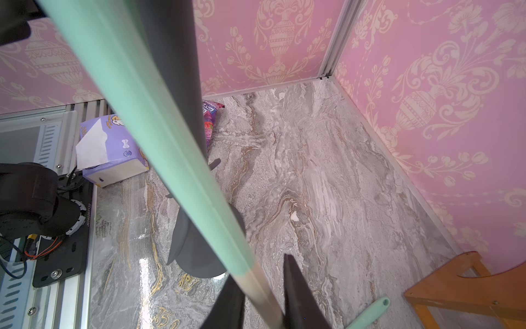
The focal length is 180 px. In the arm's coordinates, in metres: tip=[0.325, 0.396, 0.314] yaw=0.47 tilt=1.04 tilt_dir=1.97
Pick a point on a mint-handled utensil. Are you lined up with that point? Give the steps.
Mint-handled utensil: pixel (373, 312)
Going straight down, the gripper lands at: (244, 283)
Gap right in the picture ≈ 0.234 m
Gap up in the picture ≈ -0.040 m
Picture right, in the arm's axes = (cos(yaw), sin(yaw)) = (cos(0.47), sin(0.47)) = (0.892, 0.453)
Picture up, in the arm's axes = (-sin(yaw), cos(yaw)) = (-0.453, 0.892)
Move = gap right × picture right + gap up × picture up = 0.234 × (0.892, 0.453) + (-0.040) × (-0.453, 0.892) = (0.227, 0.070) m
Goal = tip + move = (0.325, 0.396) + (0.227, 0.070) = (0.552, 0.466) m
Distance to move = √(0.227² + 0.070²) = 0.238 m
Lined up (within 0.02 m)? 0.238 ≥ 0.02, so no
